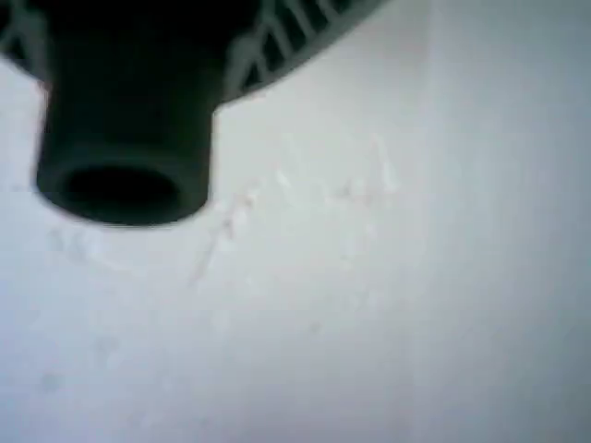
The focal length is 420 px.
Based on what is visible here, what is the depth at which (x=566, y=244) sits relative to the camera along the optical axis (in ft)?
0.74

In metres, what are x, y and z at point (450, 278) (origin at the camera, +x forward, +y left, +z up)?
(0.230, -0.088, -0.035)

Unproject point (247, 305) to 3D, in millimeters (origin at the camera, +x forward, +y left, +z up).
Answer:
(234, 24, -50)

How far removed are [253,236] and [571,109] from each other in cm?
17.3

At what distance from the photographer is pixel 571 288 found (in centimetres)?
23.2

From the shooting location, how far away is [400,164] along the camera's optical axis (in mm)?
216

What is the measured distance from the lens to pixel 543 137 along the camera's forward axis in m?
0.21

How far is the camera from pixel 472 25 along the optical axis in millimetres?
200

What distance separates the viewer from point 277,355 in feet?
0.79

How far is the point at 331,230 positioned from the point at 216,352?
0.317 ft

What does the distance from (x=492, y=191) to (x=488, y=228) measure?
0.02m

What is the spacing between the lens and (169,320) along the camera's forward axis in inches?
9.31

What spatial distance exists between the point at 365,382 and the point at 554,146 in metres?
0.16

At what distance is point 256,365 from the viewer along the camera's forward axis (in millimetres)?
243
